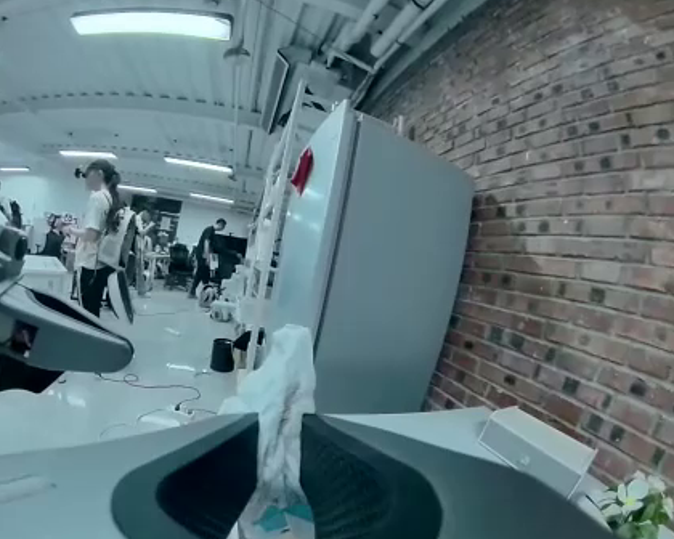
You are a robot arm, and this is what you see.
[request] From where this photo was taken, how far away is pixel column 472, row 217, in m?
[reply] 0.905 metres
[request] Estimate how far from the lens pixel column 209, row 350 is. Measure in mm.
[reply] 2153 millimetres
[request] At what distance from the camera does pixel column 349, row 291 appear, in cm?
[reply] 65.9 centimetres
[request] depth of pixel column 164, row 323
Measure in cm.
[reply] 247.8 centimetres
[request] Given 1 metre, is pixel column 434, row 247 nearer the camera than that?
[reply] yes
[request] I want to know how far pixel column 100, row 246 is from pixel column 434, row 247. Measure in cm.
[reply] 194.9 centimetres
